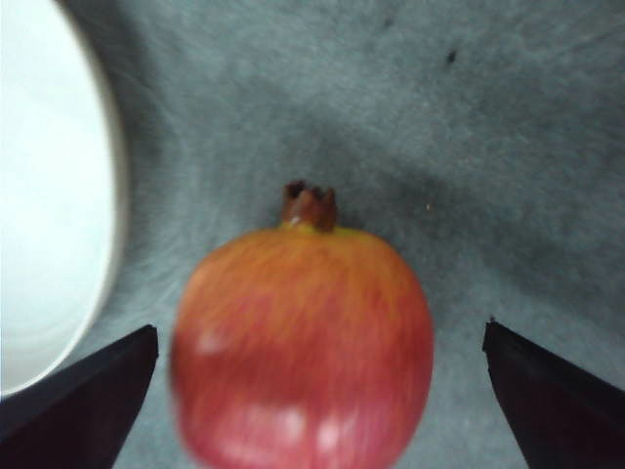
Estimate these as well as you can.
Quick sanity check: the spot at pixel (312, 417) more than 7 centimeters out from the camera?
yes

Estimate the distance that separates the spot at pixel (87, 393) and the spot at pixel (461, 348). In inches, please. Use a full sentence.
The segment joining the spot at pixel (87, 393) and the spot at pixel (461, 348) has a length of 4.7 inches.

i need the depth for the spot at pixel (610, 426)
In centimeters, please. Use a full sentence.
From where the picture was taken, the spot at pixel (610, 426) is about 7.1 centimeters away.

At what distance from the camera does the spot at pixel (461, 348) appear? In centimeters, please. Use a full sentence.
The spot at pixel (461, 348) has a depth from the camera of 15.8 centimeters.

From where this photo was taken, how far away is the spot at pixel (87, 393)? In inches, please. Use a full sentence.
The spot at pixel (87, 393) appears at a camera distance of 3.4 inches.

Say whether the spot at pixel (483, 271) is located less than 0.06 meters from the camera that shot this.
no

